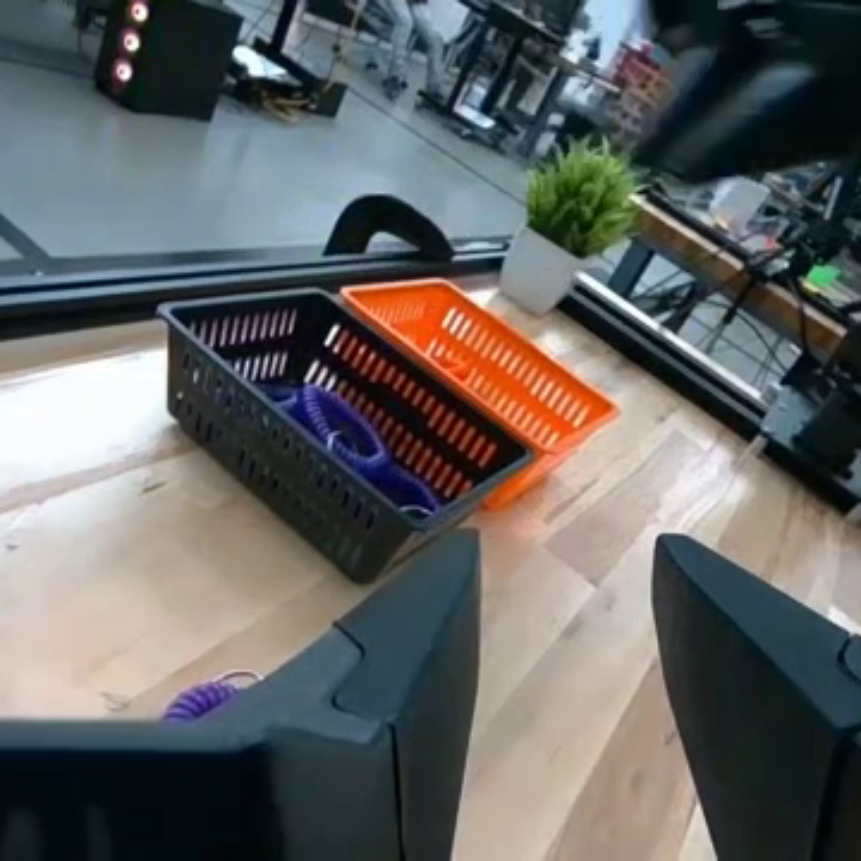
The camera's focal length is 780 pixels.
1. How big is the sideways gap from the hand to the black basket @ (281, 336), and which way? No need to be exact. Reply in plain English.
135 mm to the left to line up with the black basket.
2. Robot, how far forward along the approach axis is the black basket from your fingertips? No need to be exact. Tell me briefly.
308 mm along the approach axis.
